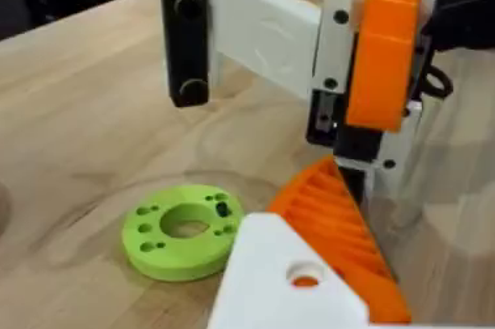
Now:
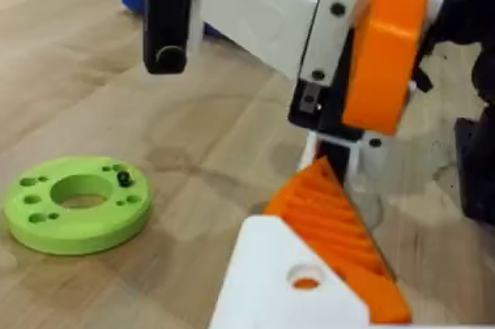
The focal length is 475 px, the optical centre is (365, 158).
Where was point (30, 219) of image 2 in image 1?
[142, 248]
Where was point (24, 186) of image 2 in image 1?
[139, 214]
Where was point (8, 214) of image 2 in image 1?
[124, 242]
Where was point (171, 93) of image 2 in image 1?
[276, 116]
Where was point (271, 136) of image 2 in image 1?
hidden
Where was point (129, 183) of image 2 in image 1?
[227, 213]
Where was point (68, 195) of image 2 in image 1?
[177, 222]
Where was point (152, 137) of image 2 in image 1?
[254, 163]
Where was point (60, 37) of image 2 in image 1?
hidden
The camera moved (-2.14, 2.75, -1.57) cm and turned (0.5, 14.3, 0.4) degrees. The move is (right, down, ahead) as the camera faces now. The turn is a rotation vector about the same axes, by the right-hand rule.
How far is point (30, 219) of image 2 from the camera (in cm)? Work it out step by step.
Same point in image 1: (142, 248)
Lens distortion: small
With the camera's turn undone = (142, 248) rotated by (-0.5, -14.3, -0.4) degrees = (-26, 271)
Shift in x = -26 - 30 = -56 px
Pixels from centre = -26 - 365 = -391 px
Depth = (focal length * move right - pixels from centre * move ahead) / shift = (475 * (-2.14) - (-391) * (-1.57)) / (-56) = (-1016.5 - 613.87) / (-56) = -1630.37 / (-56) = 29.1 cm
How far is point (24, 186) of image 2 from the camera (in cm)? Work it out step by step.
Same point in image 1: (139, 214)
Lens distortion: small
With the camera's turn undone = (139, 214) rotated by (-0.5, -14.3, -0.4) degrees = (-30, 231)
Shift in x = -30 - 24 = -54 px
Pixels from centre = -30 - 365 = -395 px
Depth = (focal length * move right - pixels from centre * move ahead) / shift = (475 * (-2.14) - (-395) * (-1.57)) / (-54) = (-1016.5 - 620.15) / (-54) = -1636.65 / (-54) = 30.3 cm
